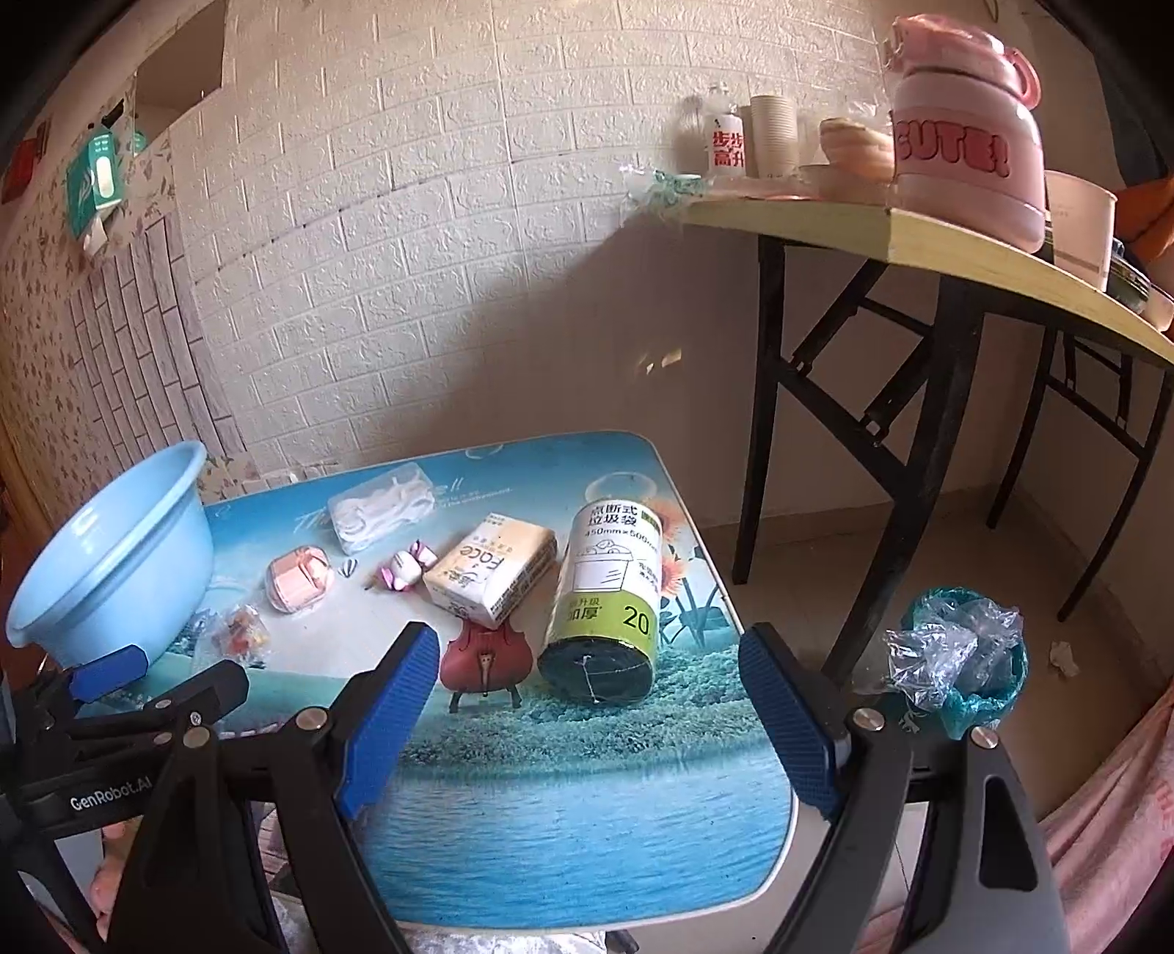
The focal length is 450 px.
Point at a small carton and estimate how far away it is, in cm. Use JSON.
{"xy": [483, 577], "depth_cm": 22.3}
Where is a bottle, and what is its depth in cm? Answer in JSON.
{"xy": [723, 153], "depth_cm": 49.7}
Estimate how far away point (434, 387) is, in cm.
76.4
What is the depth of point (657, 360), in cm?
75.8
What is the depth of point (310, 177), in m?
0.500
